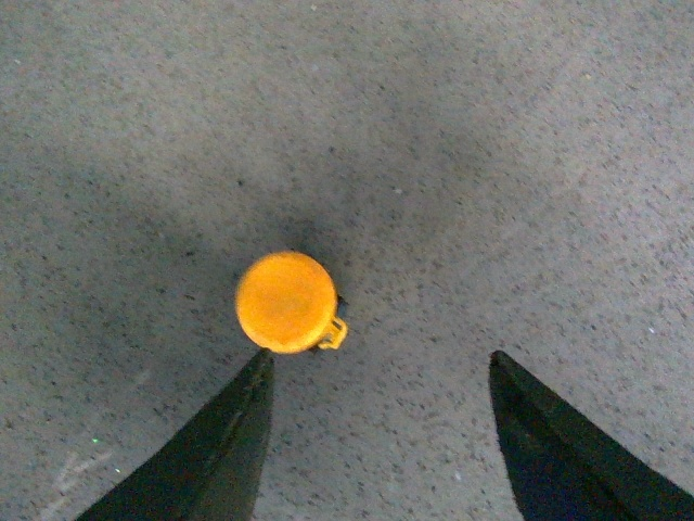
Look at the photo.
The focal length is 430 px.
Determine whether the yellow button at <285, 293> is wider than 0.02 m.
Yes
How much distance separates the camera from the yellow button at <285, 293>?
15.8 cm
